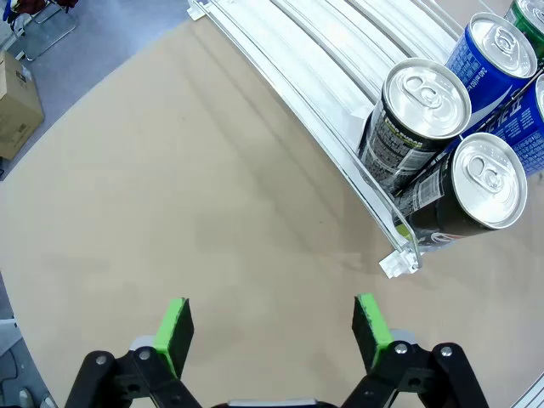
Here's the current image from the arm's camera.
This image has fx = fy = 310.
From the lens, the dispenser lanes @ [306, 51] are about 11.4 in away.
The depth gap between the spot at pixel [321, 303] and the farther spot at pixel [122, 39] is 47.7 in.
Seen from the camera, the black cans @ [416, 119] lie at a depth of 5.5 in.
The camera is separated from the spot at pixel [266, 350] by 9.7 in.
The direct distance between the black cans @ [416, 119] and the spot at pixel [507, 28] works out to 4.0 in.
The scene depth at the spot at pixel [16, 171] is 12.6 in.
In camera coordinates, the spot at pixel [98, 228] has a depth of 11.3 in.
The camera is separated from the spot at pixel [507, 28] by 5.0 in.
